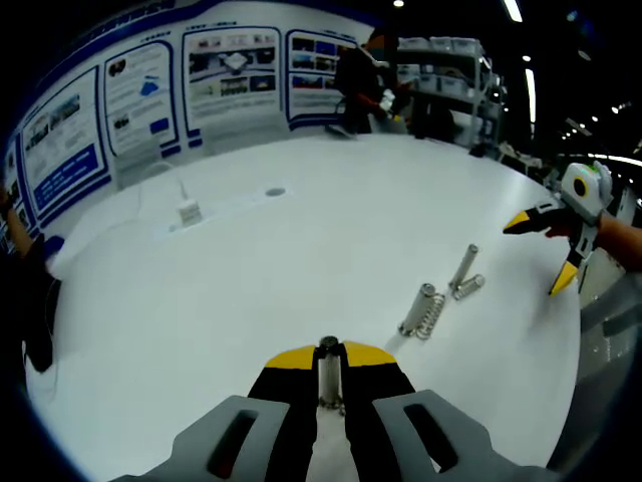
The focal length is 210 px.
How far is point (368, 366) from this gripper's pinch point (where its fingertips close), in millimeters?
41

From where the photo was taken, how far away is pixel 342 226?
308 mm

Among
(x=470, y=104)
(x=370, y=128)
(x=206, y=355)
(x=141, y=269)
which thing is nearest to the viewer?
(x=206, y=355)

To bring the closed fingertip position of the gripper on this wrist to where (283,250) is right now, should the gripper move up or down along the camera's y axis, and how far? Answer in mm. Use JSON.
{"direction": "up", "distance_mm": 53}

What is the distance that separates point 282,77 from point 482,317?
2290 millimetres

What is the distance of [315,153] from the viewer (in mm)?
683

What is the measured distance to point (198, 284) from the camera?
8.36 inches

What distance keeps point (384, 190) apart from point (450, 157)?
0.73 meters

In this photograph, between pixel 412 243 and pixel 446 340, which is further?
pixel 412 243

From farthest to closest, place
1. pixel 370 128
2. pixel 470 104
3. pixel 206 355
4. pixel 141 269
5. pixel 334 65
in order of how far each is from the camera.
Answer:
pixel 334 65, pixel 470 104, pixel 370 128, pixel 141 269, pixel 206 355

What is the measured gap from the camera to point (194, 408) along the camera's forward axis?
10.7 cm

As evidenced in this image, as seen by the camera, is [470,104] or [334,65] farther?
[334,65]

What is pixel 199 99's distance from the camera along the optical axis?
50.32 inches

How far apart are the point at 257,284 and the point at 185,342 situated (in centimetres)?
10.0

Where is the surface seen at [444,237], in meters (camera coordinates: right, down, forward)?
(0.186, -0.013, 0.291)

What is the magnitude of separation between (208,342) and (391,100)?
1.50m

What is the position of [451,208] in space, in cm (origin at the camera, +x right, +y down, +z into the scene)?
(26.1, -7.7, 37.5)

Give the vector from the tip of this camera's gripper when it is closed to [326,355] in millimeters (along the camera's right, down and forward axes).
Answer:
(-2, 3, -6)

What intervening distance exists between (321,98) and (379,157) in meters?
1.82

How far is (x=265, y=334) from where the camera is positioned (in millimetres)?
172

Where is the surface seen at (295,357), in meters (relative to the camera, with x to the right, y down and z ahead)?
(-0.013, 0.051, 0.088)

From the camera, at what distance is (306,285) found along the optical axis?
218 mm

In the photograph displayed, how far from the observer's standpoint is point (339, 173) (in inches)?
19.78

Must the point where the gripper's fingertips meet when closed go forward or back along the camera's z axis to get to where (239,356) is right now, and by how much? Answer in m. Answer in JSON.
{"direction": "forward", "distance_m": 0.036}

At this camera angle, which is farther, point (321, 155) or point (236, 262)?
point (321, 155)

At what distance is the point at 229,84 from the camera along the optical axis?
4.432ft

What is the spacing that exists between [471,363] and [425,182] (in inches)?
18.23
